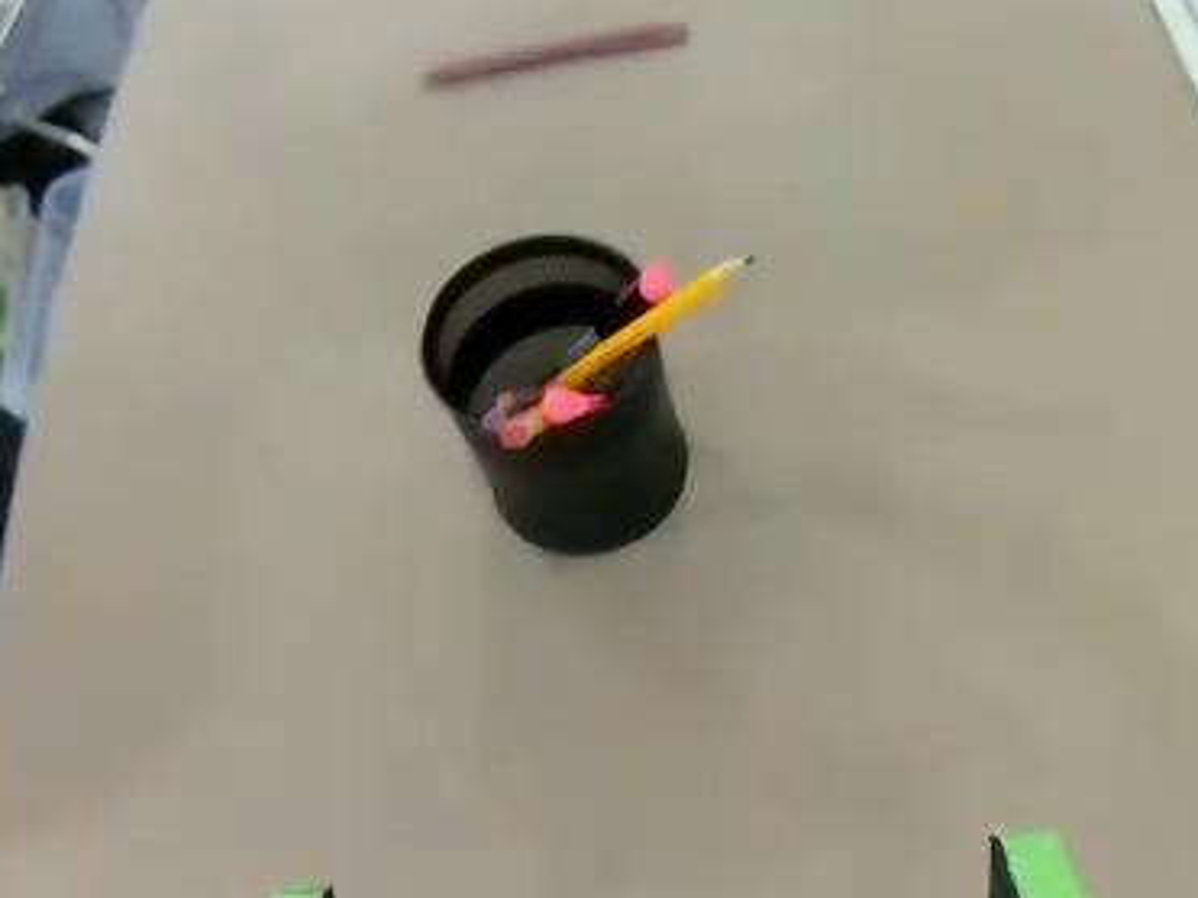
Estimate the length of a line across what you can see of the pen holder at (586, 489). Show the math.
Real span ≈ 12.2 cm
Edge pixels: (508, 248), (598, 551)
Span in the image = √((598 − 508)² + (551 − 248)²) = 316 px
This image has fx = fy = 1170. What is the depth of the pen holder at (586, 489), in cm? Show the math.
Depth = focal length × real span ÷ span in the image = 1170 × 12.2 ÷ 316 = 45.2 cm
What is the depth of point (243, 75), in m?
0.611
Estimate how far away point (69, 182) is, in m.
1.645
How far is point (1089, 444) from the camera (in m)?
0.455
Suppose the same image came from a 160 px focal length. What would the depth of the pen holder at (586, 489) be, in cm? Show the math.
Depth = focal length × real span ÷ span in the image = 160 × 12.2 ÷ 316 = 6.2 cm
